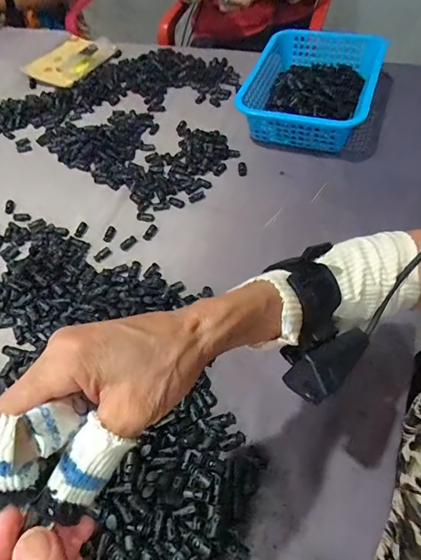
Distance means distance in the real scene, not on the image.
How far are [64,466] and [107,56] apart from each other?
990 mm

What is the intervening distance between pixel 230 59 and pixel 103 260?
69.3 cm

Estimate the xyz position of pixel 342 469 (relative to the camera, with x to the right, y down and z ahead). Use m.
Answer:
(0.138, 0.199, 0.408)

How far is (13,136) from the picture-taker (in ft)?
2.660

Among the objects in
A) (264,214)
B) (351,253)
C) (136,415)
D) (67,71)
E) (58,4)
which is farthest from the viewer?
(58,4)

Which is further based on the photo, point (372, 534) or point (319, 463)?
point (319, 463)

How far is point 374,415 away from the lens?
436mm

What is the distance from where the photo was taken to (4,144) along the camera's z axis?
2.625 feet

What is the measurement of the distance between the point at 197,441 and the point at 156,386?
0.273 metres

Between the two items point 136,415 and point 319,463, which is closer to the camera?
point 136,415

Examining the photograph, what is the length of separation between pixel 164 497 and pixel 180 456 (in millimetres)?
42

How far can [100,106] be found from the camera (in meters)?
0.847

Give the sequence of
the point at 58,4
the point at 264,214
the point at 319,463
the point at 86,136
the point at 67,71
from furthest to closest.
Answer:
the point at 58,4 → the point at 67,71 → the point at 86,136 → the point at 264,214 → the point at 319,463

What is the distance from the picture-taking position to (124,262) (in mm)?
591

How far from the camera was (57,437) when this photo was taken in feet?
0.556

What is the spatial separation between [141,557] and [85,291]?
32.4 cm

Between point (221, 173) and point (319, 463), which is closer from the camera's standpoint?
point (319, 463)

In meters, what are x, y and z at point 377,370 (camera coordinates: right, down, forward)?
(0.199, 0.108, 0.463)

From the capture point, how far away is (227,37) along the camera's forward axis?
106.5 centimetres

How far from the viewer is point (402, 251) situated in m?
0.309

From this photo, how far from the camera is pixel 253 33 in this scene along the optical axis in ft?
3.211

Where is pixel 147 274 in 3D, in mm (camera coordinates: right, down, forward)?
(-91, -8, 563)

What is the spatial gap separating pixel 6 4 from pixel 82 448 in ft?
4.304
